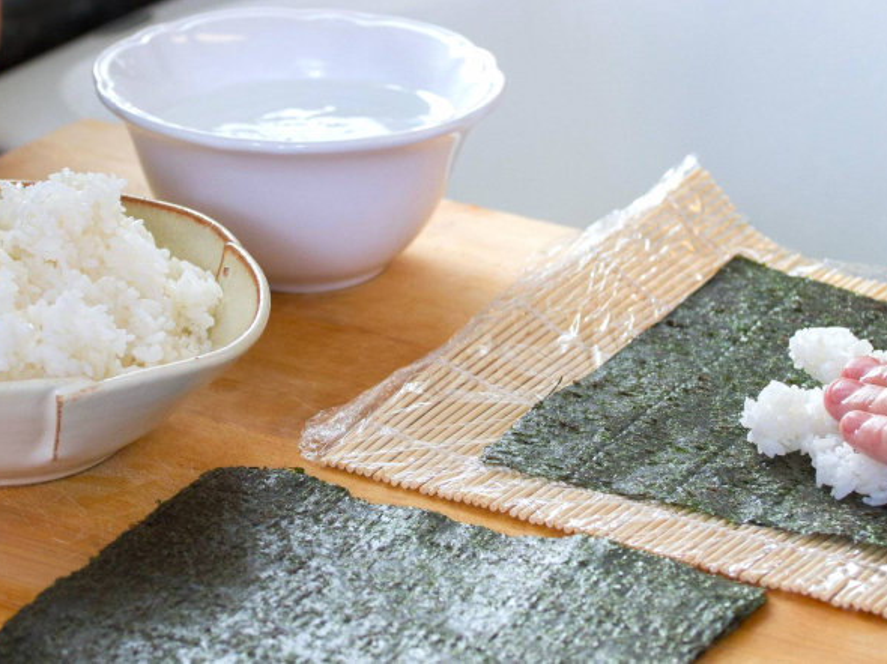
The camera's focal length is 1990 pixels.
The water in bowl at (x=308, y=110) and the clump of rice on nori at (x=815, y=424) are 26.0 centimetres apart.
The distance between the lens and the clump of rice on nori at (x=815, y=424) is 70.6 centimetres.
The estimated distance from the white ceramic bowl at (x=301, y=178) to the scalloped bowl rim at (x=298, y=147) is 2.0 centimetres.
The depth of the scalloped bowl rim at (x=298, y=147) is 75.9 centimetres.
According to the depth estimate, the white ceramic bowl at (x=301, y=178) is 77.6 centimetres from the camera.
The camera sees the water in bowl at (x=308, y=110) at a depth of 83.8 centimetres.
